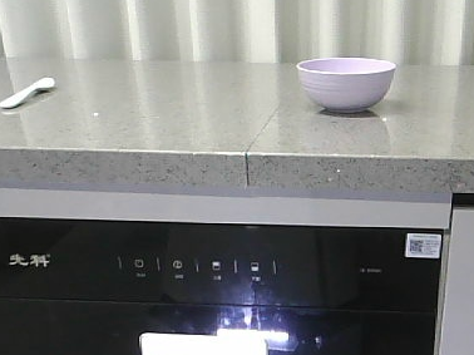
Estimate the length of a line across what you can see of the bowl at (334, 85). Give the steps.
Physical size ≈ 11.6 cm
Edges: (302, 85), (389, 85)
Apparent size = 389 − 302 = 87 px
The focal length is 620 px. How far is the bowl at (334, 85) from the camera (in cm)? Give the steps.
Distance = focal length × physical size / apparent size = 620 × 11.6 / 87 = 82.7 cm
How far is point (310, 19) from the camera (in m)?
1.258
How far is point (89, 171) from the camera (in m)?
0.698
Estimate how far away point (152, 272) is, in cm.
77.8
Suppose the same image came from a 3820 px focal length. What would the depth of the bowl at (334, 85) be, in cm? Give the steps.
Distance = focal length × physical size / apparent size = 3820 × 11.6 / 87 = 509.3 cm
